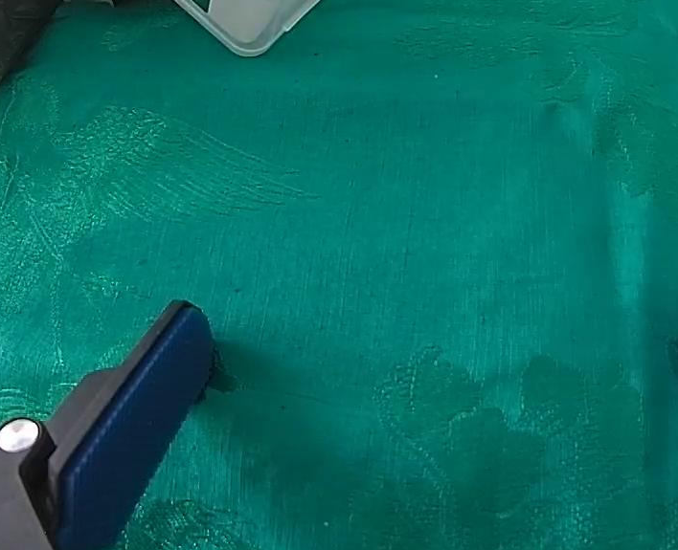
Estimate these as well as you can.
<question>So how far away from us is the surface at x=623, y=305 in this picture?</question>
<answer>Approximately 4.3 inches</answer>
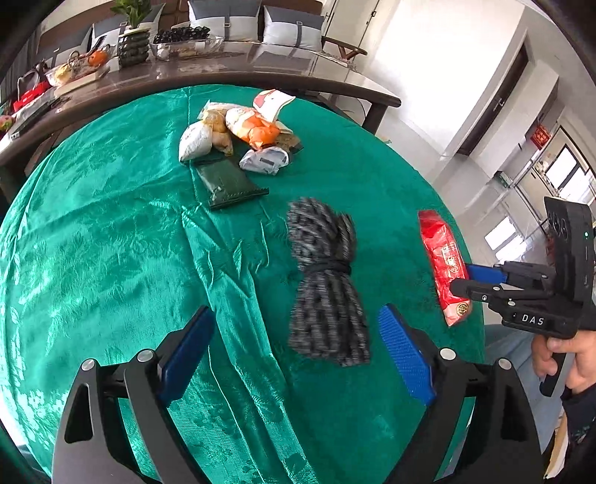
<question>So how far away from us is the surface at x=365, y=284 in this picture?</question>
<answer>Approximately 7.4 inches</answer>
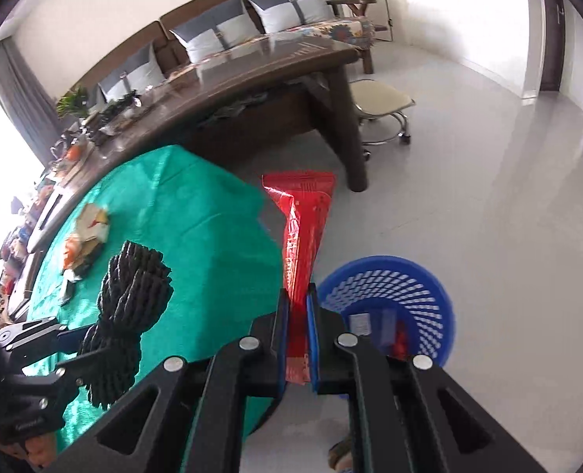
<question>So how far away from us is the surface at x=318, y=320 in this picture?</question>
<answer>Approximately 3.5 inches</answer>
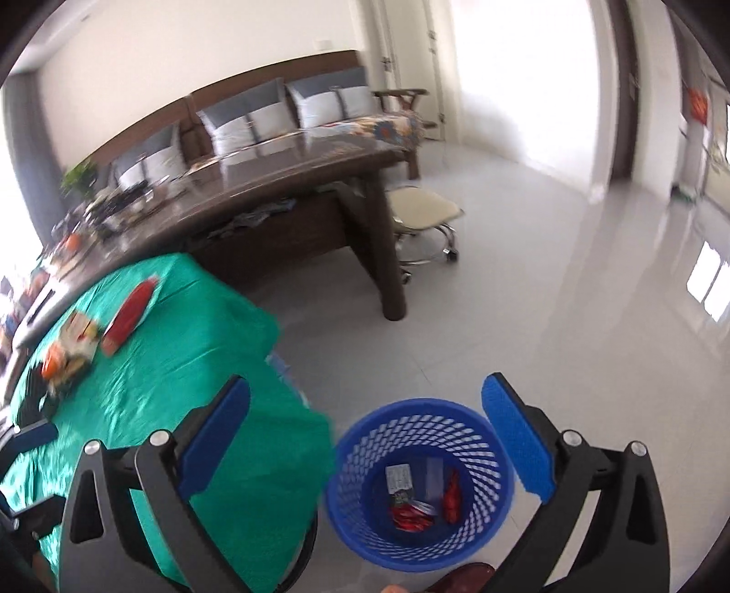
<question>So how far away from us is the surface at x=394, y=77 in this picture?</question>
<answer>Approximately 95.5 inches</answer>
